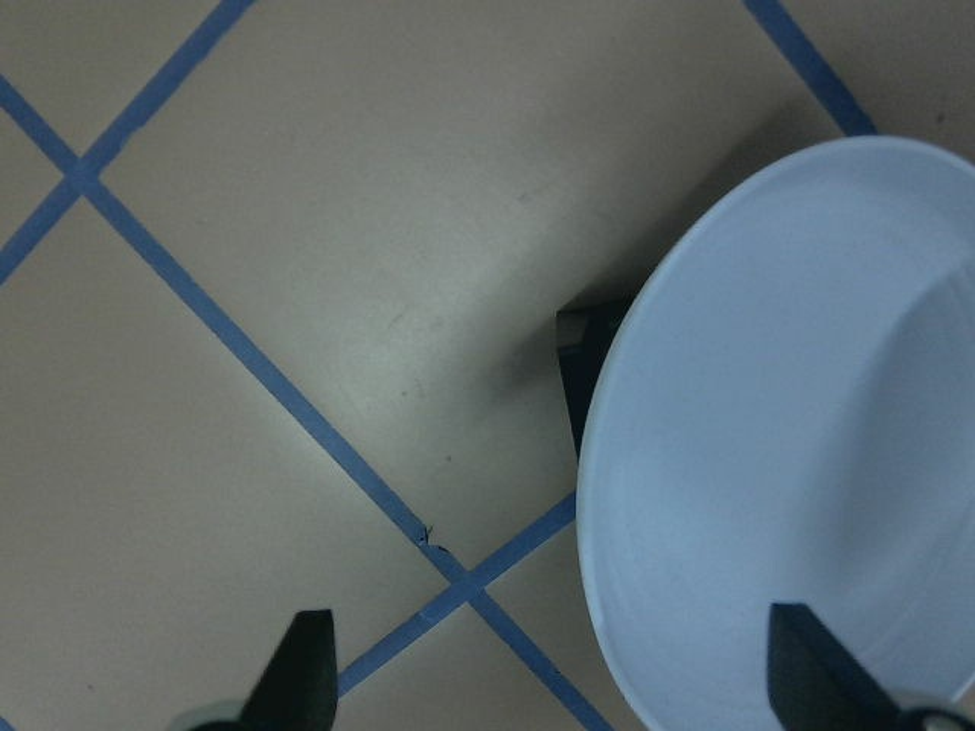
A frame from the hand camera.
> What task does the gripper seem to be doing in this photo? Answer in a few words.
Handling a plate
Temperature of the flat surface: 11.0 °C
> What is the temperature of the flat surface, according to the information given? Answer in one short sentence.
The flat surface is at 11.0 °C.
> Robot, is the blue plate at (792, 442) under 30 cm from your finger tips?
yes
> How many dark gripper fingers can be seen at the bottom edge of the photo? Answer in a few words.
Two gripper fingers
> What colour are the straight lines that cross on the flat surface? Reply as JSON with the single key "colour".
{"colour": "blue"}
